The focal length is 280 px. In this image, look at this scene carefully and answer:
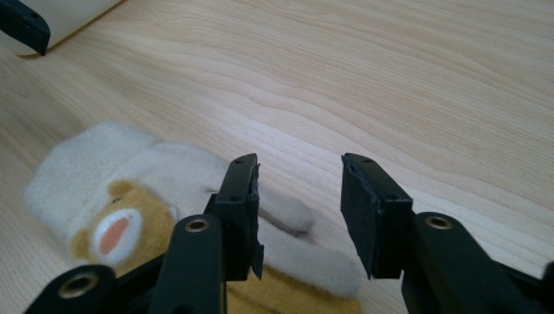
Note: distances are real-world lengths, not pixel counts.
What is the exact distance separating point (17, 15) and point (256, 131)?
15.4 cm

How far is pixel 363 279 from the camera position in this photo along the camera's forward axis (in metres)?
0.157

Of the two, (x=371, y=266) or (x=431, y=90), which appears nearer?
(x=371, y=266)

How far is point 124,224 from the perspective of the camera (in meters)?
0.126

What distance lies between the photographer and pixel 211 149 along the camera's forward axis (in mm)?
210

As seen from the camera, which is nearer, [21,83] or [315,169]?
[315,169]

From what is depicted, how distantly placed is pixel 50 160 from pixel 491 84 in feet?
1.015

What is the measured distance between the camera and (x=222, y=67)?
0.255 meters

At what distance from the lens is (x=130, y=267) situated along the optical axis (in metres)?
0.122

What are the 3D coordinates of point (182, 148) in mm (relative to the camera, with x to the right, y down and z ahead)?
(-58, -6, 175)

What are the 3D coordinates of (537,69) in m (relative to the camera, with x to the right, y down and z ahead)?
(0.202, -0.068, 0.218)

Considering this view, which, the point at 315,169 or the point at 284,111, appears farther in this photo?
the point at 284,111

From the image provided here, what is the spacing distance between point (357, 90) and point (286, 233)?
0.134 metres

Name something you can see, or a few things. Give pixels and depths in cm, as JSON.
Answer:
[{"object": "mitten", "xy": [149, 177], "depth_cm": 15.7}]

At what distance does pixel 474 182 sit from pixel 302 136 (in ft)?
0.377

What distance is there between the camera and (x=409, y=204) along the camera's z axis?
71 millimetres

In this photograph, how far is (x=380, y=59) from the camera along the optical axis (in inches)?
9.47

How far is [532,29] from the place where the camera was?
0.241m
